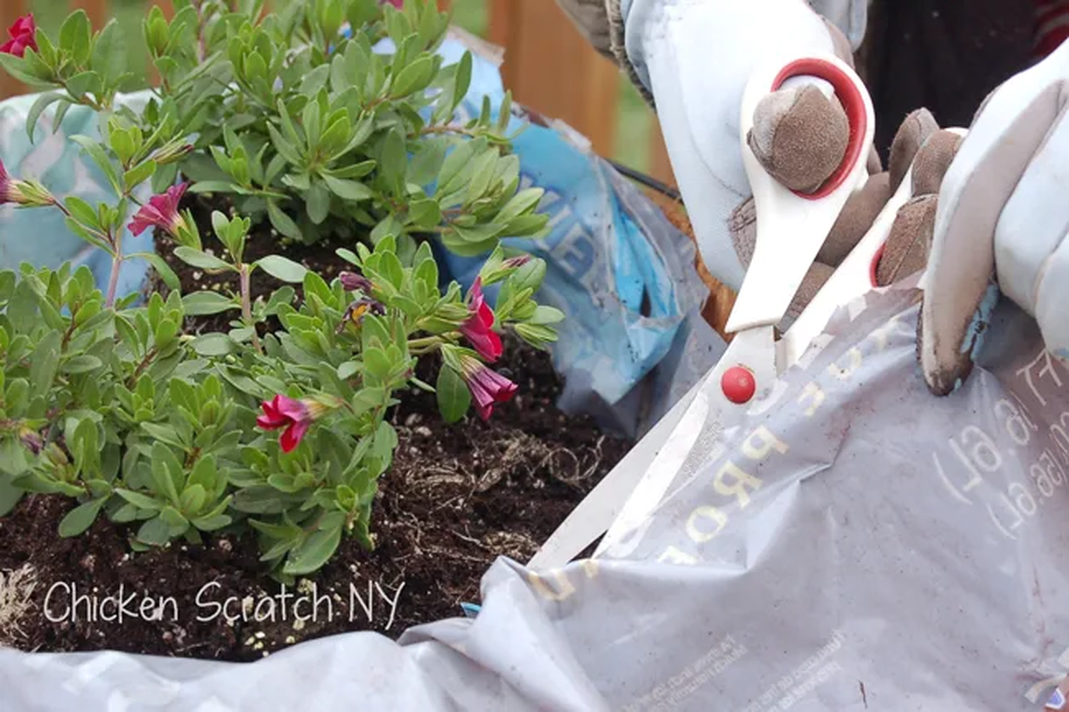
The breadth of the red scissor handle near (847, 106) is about 39 millimeters.
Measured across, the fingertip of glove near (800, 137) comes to 32 millimeters.
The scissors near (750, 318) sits 591 millimeters from the camera.
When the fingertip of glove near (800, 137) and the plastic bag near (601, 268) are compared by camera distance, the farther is the plastic bag.
